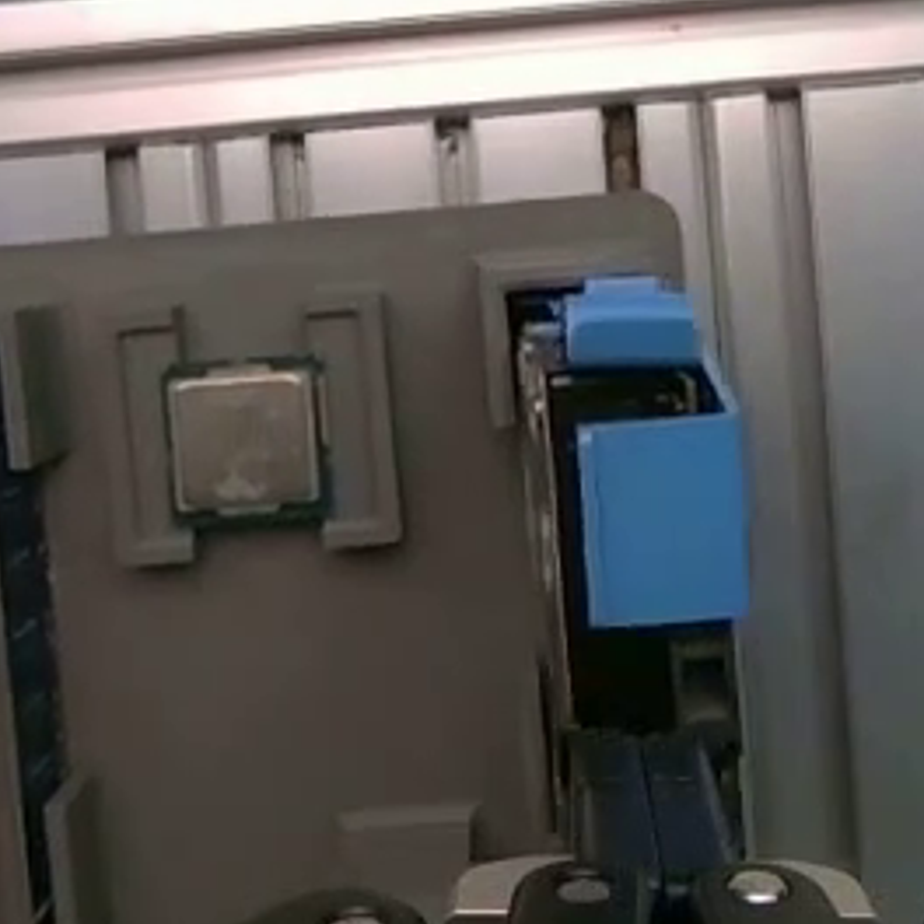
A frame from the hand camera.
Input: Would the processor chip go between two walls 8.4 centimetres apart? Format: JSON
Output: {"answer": true}
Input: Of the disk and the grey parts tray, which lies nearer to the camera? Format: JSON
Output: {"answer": "disk"}
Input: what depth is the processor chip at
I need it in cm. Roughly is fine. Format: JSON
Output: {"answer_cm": 31}
